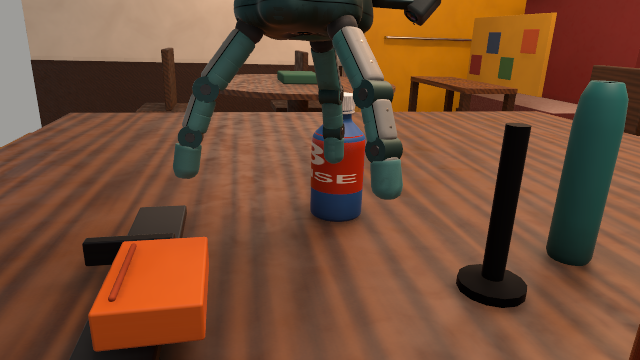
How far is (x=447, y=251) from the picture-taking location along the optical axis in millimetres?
434

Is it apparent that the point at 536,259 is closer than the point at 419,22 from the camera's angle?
No

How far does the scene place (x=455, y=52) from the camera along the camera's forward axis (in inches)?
183.24

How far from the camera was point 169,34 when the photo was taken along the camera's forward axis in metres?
4.235

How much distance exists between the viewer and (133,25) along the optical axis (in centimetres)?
414.6

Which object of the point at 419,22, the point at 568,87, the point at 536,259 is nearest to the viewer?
the point at 419,22

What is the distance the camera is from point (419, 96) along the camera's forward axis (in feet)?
15.493

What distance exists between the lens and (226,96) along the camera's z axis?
4.510m

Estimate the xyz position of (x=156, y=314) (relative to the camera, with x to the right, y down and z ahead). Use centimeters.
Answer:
(-9.0, 7.4, 24.2)

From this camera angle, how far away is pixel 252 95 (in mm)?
2277

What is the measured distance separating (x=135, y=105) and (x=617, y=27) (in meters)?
4.251

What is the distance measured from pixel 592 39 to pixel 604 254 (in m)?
3.911

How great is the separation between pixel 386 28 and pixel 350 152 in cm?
427.8

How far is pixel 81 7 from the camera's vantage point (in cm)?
401.3

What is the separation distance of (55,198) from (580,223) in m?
0.578

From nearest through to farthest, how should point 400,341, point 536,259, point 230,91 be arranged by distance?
point 400,341
point 536,259
point 230,91

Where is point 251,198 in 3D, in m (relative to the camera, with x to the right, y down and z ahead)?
(-0.087, 0.024, 0.558)

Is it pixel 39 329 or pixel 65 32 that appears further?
pixel 65 32

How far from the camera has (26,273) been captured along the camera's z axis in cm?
37.1

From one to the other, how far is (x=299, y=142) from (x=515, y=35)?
10.953ft

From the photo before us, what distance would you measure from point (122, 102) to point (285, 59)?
1673 millimetres

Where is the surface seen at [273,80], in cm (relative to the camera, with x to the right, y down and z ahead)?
(-30.5, -65.3, 288.2)
